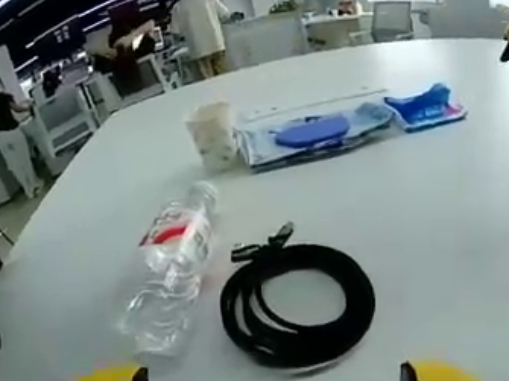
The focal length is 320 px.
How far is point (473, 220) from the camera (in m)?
0.253
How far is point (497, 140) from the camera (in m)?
0.351
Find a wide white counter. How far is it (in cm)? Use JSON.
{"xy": [493, 231], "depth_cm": 23.7}
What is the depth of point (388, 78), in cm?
63.6
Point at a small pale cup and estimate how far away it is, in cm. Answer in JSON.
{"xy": [213, 134], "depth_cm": 38.2}
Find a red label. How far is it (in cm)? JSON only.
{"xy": [177, 233], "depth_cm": 24.1}
